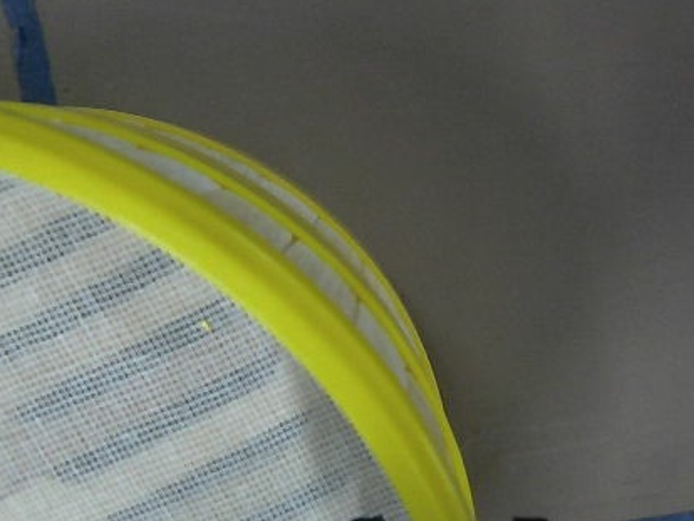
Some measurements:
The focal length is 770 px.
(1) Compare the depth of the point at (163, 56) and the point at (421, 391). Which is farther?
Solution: The point at (163, 56).
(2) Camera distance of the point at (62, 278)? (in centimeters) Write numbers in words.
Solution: Sixteen centimetres.
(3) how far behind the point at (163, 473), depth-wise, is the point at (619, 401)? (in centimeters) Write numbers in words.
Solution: Seven centimetres.
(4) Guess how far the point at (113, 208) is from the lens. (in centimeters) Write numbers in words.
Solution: Eleven centimetres.
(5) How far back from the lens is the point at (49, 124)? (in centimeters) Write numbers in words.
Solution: Eleven centimetres.
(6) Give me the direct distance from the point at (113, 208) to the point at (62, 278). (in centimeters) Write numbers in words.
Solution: Six centimetres.
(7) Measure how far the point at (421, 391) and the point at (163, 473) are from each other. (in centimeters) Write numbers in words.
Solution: Six centimetres.
